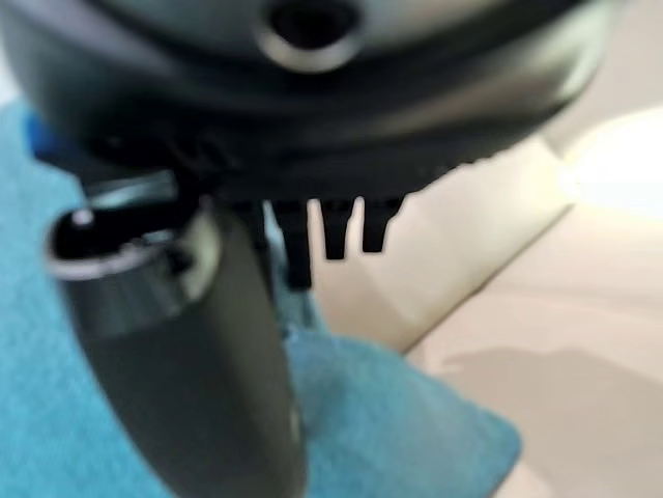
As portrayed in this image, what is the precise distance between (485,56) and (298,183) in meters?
0.04

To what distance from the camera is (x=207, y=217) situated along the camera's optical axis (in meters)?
0.06

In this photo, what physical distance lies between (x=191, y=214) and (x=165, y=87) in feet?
0.08

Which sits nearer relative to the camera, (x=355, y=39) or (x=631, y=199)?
(x=355, y=39)

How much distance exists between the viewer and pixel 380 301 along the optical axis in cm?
31.1

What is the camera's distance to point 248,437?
7.7 cm

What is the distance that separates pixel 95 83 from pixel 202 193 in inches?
0.90

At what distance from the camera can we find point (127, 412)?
0.214 ft

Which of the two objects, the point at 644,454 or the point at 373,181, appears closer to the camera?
the point at 373,181

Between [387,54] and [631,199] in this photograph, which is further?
[631,199]

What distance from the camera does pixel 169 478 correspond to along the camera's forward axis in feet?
0.25

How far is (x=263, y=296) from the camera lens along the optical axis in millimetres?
78

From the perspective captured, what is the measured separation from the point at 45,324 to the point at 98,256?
10.1cm

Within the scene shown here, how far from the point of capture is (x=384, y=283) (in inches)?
12.41

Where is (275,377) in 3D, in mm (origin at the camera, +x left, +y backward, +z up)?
(14, -82, -31)

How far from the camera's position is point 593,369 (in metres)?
0.20

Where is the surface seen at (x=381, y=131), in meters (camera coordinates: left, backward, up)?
(-0.008, -0.049, 0.020)
